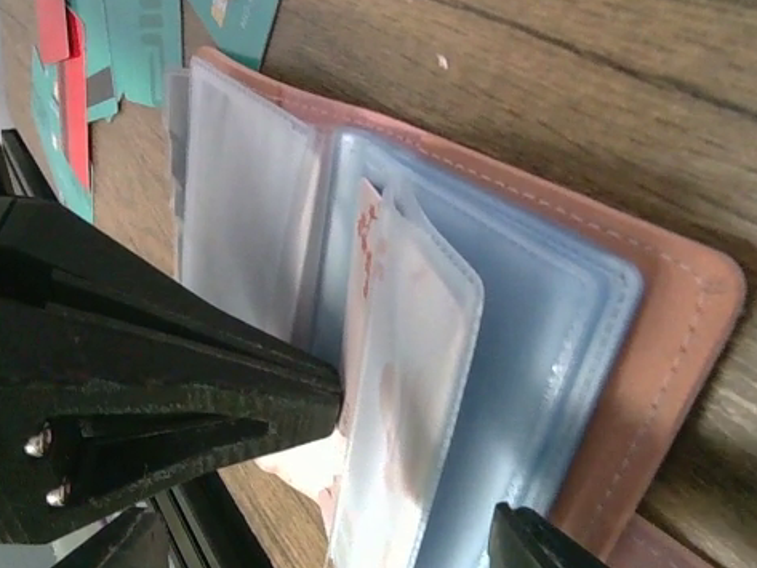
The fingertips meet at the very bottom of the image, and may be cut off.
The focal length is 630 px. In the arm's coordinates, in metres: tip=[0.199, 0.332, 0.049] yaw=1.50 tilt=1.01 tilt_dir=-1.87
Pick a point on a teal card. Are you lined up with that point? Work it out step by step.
Teal card: at (237, 21)
Spot straight below the gripper: (409, 513)
Error right in the picture ≈ -0.092 m
Error up in the picture ≈ 0.093 m
Picture right, in the arm's axes = (cos(yaw), sin(yaw)) = (cos(1.50), sin(1.50)) = (0.071, 0.997)
Picture up, in the arm's axes = (-sin(yaw), cos(yaw)) = (-0.997, 0.071)
Move = error right × picture right + error up × picture up = -0.092 × (0.071, 0.997) + 0.093 × (-0.997, 0.071) = (-0.099, -0.085) m
New position = tip + move = (0.199, 0.332) + (-0.099, -0.085) = (0.100, 0.247) m
Length of the move = √((-0.099)² + (-0.085)²) = 0.130 m
Lined up (within 0.02 m)? 0.130 ≥ 0.02, so no
